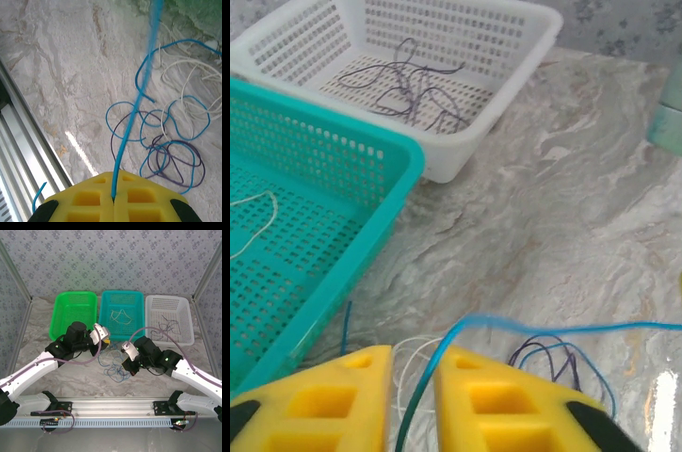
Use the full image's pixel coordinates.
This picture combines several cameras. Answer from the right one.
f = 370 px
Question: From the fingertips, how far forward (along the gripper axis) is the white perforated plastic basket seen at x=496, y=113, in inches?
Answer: Around 11.1in forward.

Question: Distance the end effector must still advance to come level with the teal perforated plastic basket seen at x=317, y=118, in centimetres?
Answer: Close to 29.7cm.

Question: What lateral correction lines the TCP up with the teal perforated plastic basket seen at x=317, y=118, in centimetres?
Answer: That's 9.1cm to the left.

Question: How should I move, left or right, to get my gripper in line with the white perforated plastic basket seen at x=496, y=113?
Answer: Looks like right.

